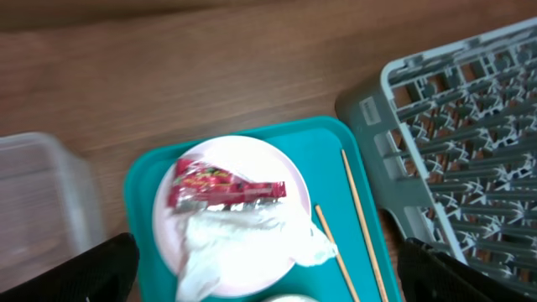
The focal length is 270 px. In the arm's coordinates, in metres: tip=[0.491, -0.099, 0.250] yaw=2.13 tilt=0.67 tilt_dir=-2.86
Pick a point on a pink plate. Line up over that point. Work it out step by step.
Pink plate: pixel (241, 154)
Going straight down, the gripper lands at: (225, 216)
Offset right in the picture ~ 0.017 m
Offset up in the picture ~ 0.074 m
Picture right, in the arm's axes = (cos(yaw), sin(yaw)) = (cos(2.13), sin(2.13)) = (-0.531, 0.848)
Picture up, in the arm's axes = (-sin(yaw), cos(yaw)) = (-0.848, -0.531)
Move = offset right * picture right + offset up * picture up = 0.017 * (-0.531, 0.848) + 0.074 * (-0.848, -0.531) = (-0.072, -0.025) m
Target = tip + move = (0.491, -0.099) + (-0.072, -0.025) = (0.419, -0.124) m
Length of the move = sqrt((-0.072)**2 + (-0.025)**2) = 0.076 m
Already lined up (within 0.02 m)? 0.076 >= 0.02, so no
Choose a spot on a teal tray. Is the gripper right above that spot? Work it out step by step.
Teal tray: pixel (310, 138)
Going straight down, the gripper lands at: (225, 216)
Offset right in the picture ~ 0.115 m
Offset up in the picture ~ 0.104 m
Picture right, in the arm's axes = (cos(yaw), sin(yaw)) = (cos(2.13), sin(2.13)) = (-0.531, 0.848)
Picture up, in the arm's axes = (-sin(yaw), cos(yaw)) = (-0.848, -0.531)
Move = offset right * picture right + offset up * picture up = 0.115 * (-0.531, 0.848) + 0.104 * (-0.848, -0.531) = (-0.149, 0.042) m
Target = tip + move = (0.491, -0.099) + (-0.149, 0.042) = (0.342, -0.057) m
Length of the move = sqrt((-0.149)**2 + 0.042**2) = 0.155 m
Lined up (within 0.02 m)? 0.155 >= 0.02, so no
